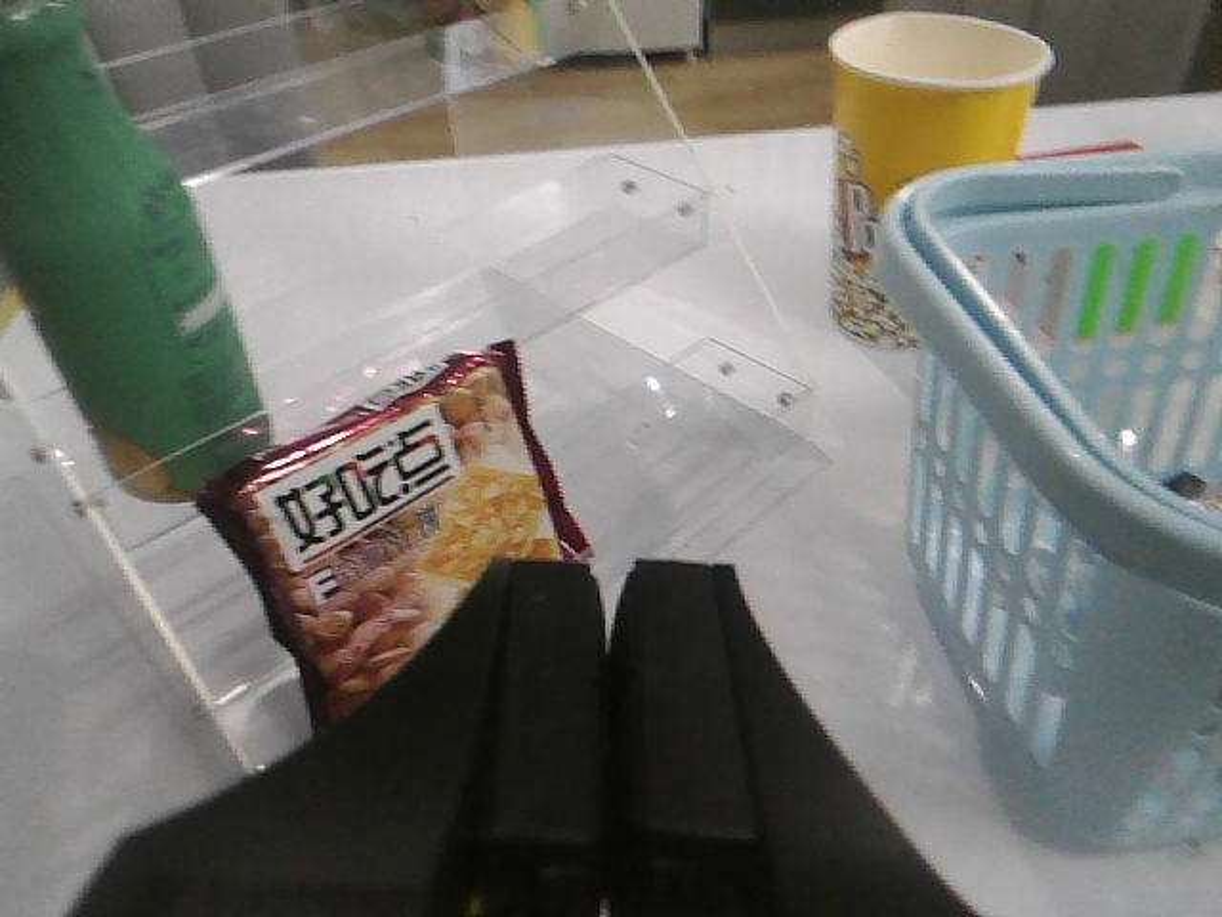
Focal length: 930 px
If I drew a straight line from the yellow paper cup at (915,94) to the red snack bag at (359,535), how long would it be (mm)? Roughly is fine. 366 mm
